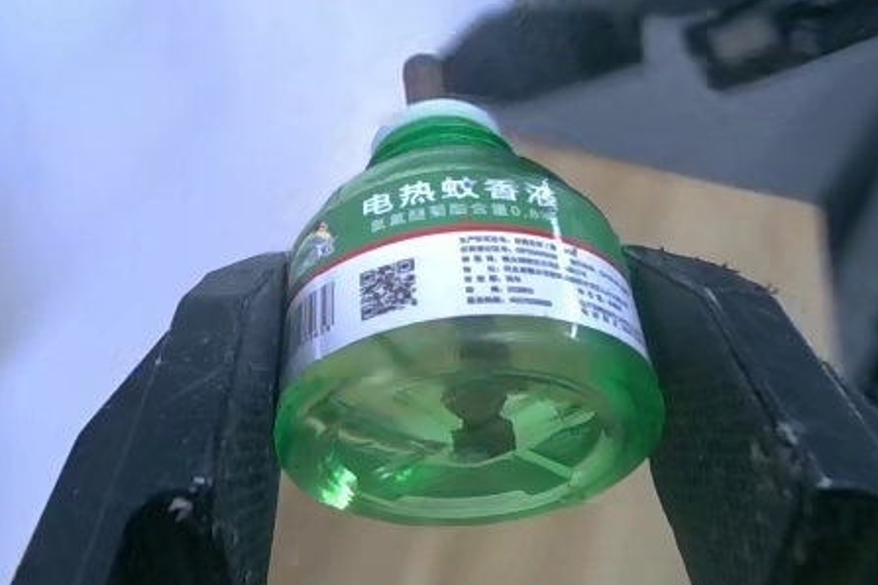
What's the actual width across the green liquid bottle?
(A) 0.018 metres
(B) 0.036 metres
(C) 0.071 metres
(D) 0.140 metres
(B)

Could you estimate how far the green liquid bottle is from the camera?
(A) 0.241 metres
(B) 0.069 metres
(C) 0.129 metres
(B)

